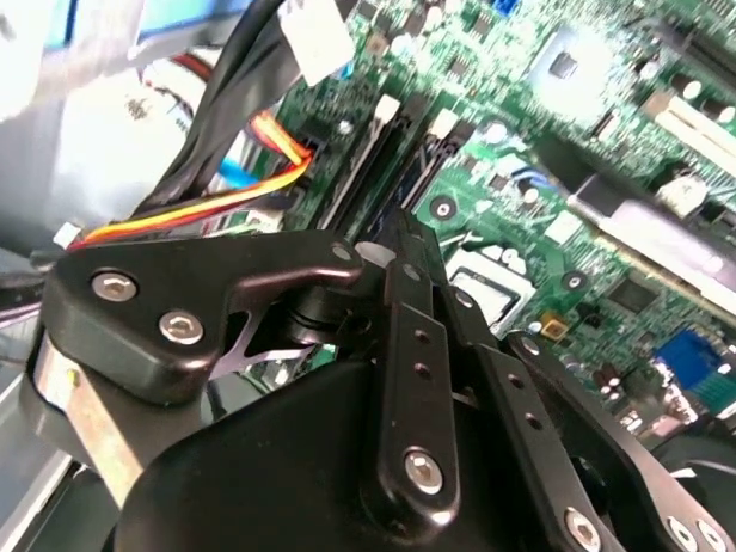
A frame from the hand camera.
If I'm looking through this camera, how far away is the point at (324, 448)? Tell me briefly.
7.0cm from the camera.
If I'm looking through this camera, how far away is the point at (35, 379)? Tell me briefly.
8.1cm from the camera.
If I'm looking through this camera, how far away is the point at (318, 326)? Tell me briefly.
11.3cm from the camera.
